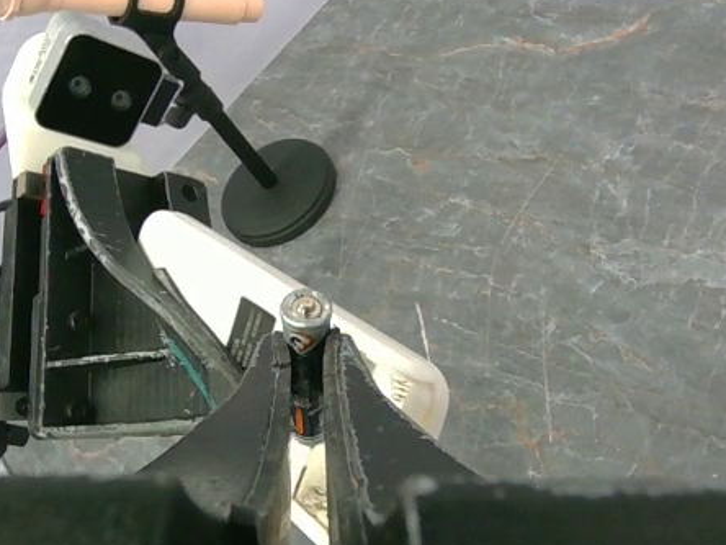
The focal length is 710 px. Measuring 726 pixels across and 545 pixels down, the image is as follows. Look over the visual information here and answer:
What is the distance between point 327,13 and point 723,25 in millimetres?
393

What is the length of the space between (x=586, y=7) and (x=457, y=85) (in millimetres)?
130

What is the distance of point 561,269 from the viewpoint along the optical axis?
51.2cm

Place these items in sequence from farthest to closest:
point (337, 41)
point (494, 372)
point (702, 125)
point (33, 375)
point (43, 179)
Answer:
point (337, 41) → point (702, 125) → point (494, 372) → point (43, 179) → point (33, 375)

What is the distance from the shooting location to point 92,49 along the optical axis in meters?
0.255

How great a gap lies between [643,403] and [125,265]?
343 millimetres

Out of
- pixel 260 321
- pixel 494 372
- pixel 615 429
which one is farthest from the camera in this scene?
pixel 494 372

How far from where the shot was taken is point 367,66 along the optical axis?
70.5 centimetres

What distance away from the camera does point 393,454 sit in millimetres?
85

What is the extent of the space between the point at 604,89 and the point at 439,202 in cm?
15.9

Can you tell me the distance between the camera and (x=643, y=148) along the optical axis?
53.8cm

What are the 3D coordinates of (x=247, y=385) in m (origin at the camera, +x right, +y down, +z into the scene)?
(-0.018, 0.018, 0.110)

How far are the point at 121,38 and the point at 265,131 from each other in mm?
448

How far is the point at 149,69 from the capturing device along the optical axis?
0.897ft

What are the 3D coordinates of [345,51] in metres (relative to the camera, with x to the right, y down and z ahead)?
(-0.018, -0.228, 0.730)

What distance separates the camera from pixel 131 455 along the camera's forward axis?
1.872 feet

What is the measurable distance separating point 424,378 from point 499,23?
0.568 m

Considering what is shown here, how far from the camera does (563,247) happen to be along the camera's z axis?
0.520 meters

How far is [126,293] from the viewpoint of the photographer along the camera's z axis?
9.04 inches

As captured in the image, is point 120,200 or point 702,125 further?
point 702,125

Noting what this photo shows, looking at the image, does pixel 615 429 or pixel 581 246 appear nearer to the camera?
pixel 615 429

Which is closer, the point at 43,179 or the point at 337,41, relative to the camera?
the point at 43,179

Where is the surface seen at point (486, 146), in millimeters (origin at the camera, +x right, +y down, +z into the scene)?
(102, -105, 594)
